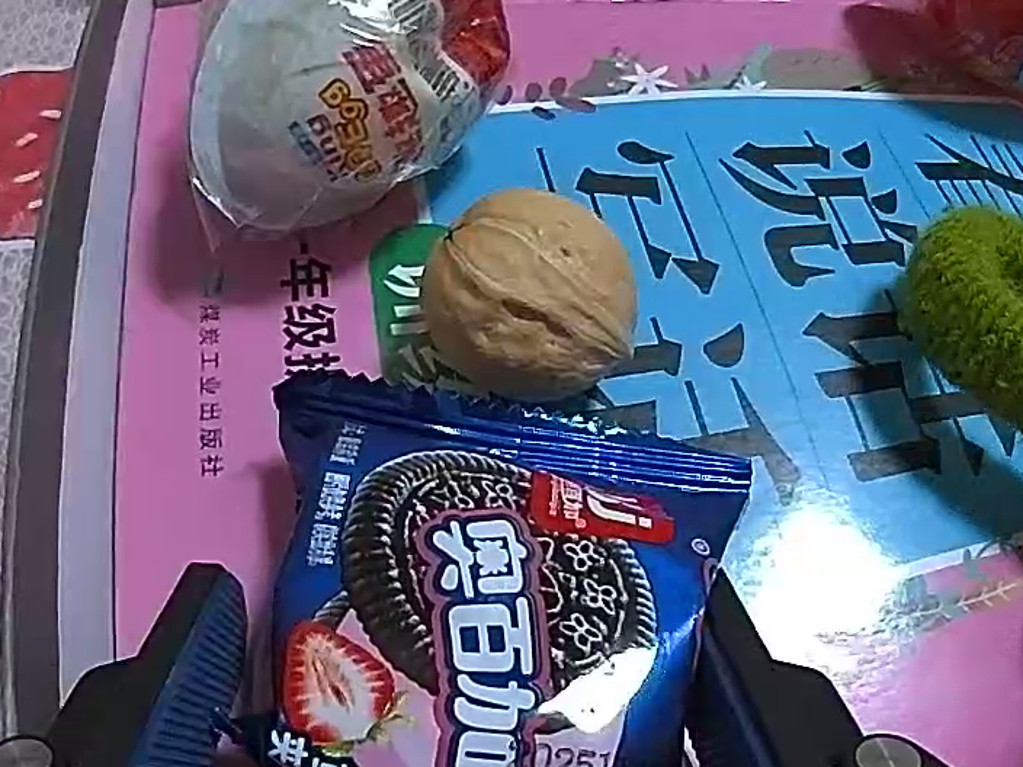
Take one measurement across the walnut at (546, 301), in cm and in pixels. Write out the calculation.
Actual size ≈ 3.3 cm
Endpoints: (421, 273), (635, 321)
Size in pixels = √((635 − 421)² + (321 − 273)²) = 219 px
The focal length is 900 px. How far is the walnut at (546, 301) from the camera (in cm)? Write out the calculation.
Distance = focal length × actual size ÷ size in pixels = 900 × 3.3 ÷ 219 = 13.6 cm
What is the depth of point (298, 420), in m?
0.120
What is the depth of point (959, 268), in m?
0.135
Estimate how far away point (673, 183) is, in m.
0.177
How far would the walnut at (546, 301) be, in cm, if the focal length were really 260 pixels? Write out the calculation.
Distance = focal length × actual size ÷ size in pixels = 260 × 3.3 ÷ 219 = 3.9 cm
